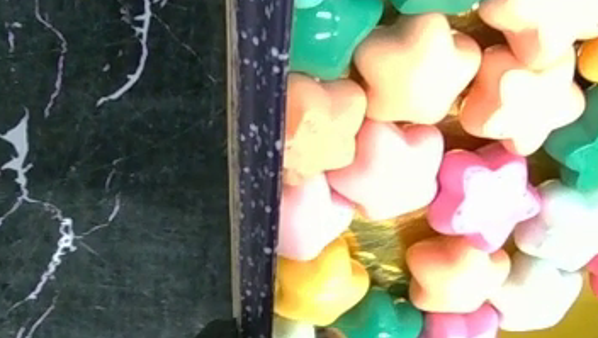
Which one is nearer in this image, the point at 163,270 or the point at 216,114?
the point at 216,114

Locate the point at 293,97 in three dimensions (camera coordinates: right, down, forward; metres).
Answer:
(-0.001, -0.012, 0.132)

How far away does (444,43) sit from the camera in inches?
5.18

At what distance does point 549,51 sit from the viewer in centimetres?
13.2

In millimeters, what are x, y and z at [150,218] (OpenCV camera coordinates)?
(-33, 11, 165)

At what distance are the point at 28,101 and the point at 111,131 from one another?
0.017 metres

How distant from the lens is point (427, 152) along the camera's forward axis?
14.4cm

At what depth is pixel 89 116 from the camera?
14.8 cm

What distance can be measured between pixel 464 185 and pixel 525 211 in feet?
0.057

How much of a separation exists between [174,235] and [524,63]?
0.275 ft

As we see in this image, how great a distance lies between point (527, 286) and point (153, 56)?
10.0 centimetres

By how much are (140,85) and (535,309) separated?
10.6 cm

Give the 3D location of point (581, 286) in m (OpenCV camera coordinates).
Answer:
(0.073, 0.031, 0.189)

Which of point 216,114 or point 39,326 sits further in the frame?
point 39,326

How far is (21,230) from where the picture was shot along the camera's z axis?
16.2 cm

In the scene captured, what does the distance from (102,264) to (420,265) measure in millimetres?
74

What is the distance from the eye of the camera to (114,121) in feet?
0.491

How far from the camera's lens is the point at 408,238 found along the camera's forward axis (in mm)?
170

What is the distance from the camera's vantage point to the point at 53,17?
0.445ft

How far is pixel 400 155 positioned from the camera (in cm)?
14.4
